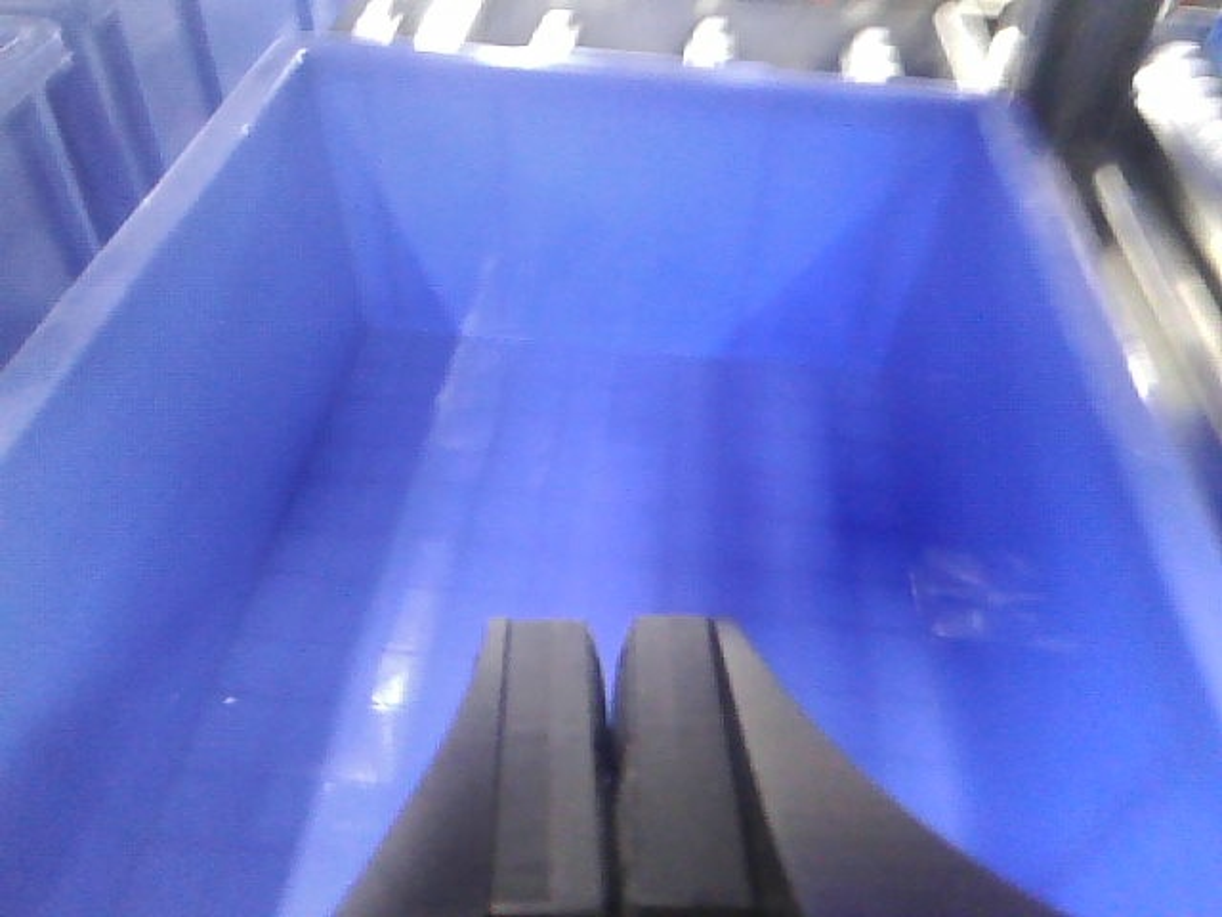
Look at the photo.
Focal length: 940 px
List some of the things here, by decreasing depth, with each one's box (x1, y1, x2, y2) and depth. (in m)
- blue plastic bin: [1203, 11, 1222, 71]; 0.912 m
- blue plastic bin: [0, 40, 1222, 917]; 0.556 m
- blue plastic bin: [0, 15, 95, 365]; 0.491 m

